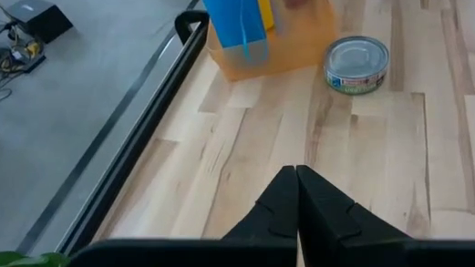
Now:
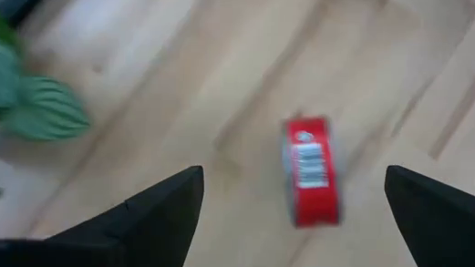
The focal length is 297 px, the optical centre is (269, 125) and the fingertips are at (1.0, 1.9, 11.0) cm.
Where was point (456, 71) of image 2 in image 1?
[440, 138]
